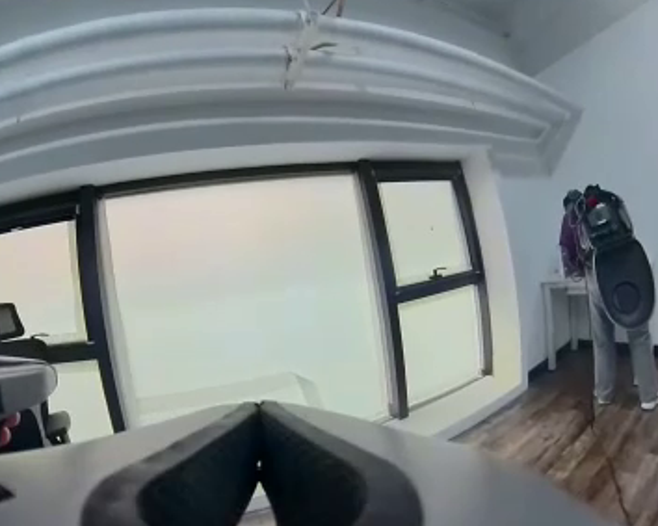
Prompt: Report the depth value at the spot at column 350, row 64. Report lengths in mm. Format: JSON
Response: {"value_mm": 1162}

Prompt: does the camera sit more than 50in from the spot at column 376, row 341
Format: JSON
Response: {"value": true}

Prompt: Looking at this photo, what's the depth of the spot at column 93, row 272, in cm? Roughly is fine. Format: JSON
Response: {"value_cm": 112}

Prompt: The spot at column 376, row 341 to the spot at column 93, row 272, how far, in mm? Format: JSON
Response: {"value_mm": 1741}

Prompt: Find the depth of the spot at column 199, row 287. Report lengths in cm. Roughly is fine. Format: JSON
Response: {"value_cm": 142}

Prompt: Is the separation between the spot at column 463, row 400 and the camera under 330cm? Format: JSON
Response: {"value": true}

